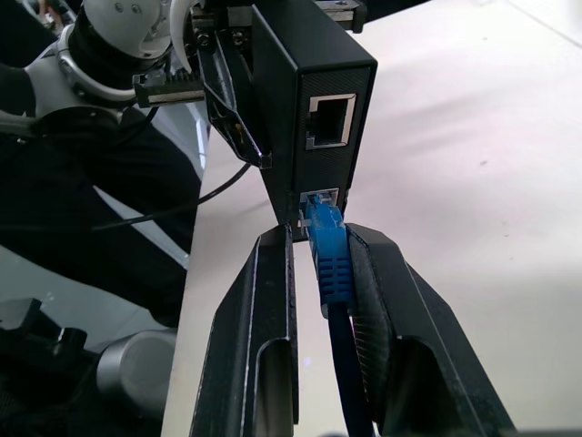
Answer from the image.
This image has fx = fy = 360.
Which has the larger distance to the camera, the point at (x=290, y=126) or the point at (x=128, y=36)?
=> point at (x=128, y=36)
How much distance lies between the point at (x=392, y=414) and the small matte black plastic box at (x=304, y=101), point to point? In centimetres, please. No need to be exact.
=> 7
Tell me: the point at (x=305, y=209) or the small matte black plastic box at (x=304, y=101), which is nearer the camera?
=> small matte black plastic box at (x=304, y=101)
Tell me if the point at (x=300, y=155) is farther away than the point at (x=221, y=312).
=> Yes
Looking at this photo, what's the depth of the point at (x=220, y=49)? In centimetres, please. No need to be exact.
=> 12
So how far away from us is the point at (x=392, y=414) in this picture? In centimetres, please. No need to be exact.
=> 6
